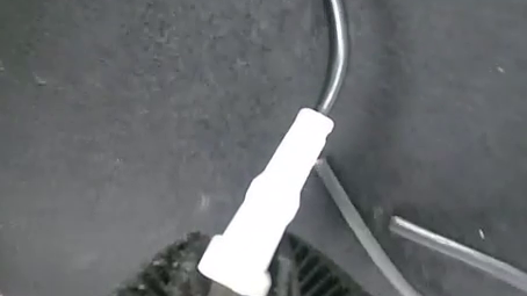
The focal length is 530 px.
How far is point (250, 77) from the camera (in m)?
0.137
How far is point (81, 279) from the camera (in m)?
0.194
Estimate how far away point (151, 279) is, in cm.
11.2
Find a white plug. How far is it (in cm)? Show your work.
Position in the image: (237, 258)
Endpoints: (228, 286), (316, 112)
Size in the image = sqrt((316 - 228)**2 + (286 - 112)**2) = 195 px
Physical size ~ 4.6 cm
Depth = focal length * physical size / size in the image = 530 * 4.6 / 195 = 12.5 cm
